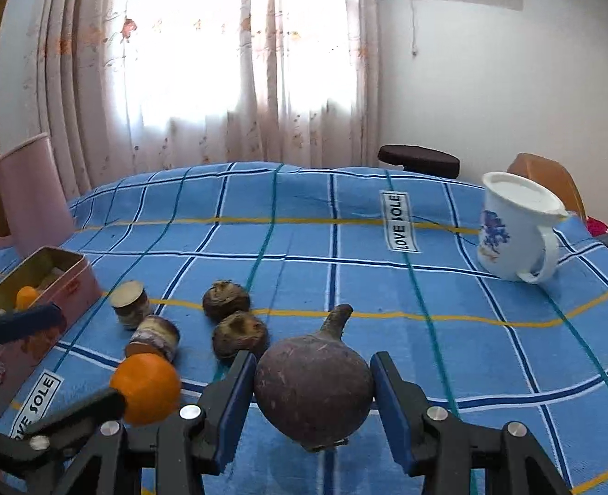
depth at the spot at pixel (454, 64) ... 1.690 metres
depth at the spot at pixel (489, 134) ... 1.762 metres
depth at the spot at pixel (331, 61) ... 1.682 metres
